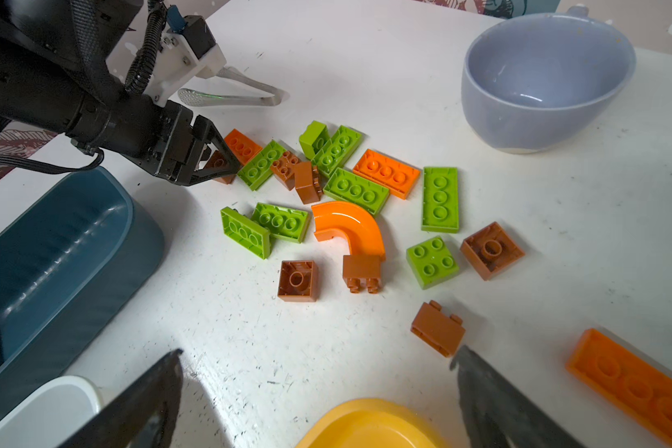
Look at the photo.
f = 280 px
Prompt: From the camera's own point of view, is the brown block at (x=437, y=326) toward its right or left?
Response: right

Prompt: Cropping in from just one edge, from which edge, top or bottom, would the orange arch survive longer than the brown block at (x=437, y=326)?
Response: bottom

Prompt: To blur out the part of the long orange plate at (x=643, y=386) for privacy, which half of the image should I blur, left or right?
Response: right

